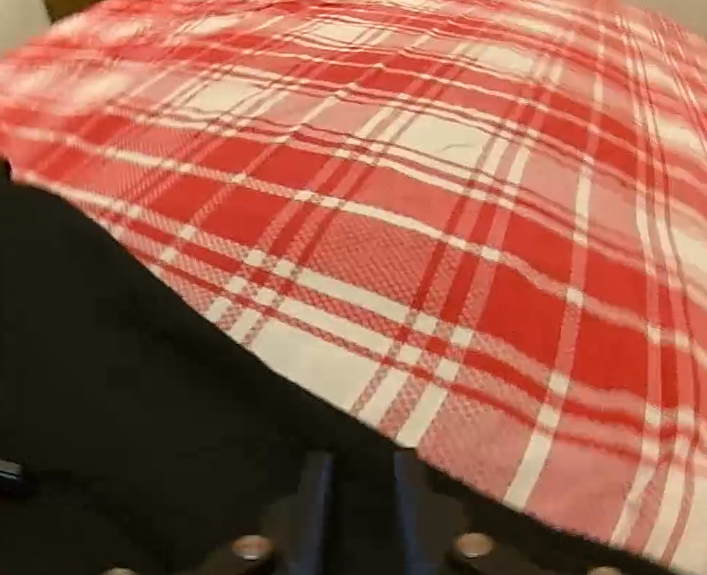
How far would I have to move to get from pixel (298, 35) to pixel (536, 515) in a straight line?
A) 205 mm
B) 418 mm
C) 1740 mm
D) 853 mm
B
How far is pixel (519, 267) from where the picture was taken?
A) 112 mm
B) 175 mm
B
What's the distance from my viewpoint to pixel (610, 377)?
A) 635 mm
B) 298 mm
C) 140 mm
C
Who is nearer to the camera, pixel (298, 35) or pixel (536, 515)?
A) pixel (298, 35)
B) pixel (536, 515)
B
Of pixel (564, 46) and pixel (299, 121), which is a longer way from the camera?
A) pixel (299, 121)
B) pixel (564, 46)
B
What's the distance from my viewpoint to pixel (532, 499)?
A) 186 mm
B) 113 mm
B
